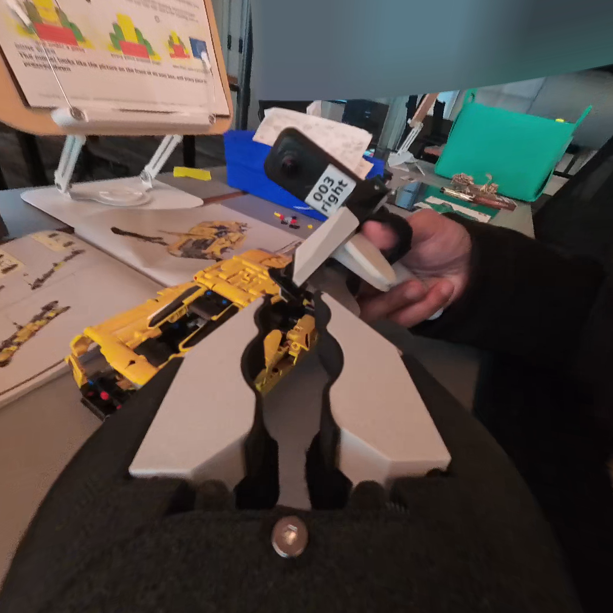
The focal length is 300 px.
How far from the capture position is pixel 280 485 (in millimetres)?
190

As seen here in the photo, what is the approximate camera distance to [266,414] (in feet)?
0.758

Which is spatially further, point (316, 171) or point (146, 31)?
point (146, 31)

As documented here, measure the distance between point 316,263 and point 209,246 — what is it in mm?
298

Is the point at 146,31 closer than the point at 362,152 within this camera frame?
Yes

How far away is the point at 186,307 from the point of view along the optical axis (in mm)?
226

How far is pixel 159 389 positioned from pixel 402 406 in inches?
2.55

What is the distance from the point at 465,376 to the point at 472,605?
0.310 meters

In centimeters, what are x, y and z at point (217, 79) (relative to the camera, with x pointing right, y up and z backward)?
(-13.8, 34.9, -49.0)

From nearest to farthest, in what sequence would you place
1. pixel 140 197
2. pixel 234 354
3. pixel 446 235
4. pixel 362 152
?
pixel 234 354 → pixel 446 235 → pixel 140 197 → pixel 362 152

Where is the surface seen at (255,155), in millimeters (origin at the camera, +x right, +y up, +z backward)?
(-100, 290, -604)

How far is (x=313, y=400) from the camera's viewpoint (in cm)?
25.1

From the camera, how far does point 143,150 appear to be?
3.066m

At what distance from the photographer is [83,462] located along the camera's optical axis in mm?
61

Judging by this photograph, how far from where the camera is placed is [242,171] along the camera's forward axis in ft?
2.102

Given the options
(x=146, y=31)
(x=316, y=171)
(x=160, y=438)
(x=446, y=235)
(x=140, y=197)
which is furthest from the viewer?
(x=140, y=197)

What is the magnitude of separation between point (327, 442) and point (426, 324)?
0.153 metres

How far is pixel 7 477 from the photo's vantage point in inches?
6.40

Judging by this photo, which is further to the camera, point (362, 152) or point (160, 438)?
point (362, 152)

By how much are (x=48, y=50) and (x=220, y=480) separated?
0.456 m

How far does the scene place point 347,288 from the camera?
230 mm

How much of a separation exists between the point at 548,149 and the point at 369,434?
147.4 cm

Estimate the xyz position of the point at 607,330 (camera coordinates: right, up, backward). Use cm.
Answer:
(25.8, -2.1, -27.0)
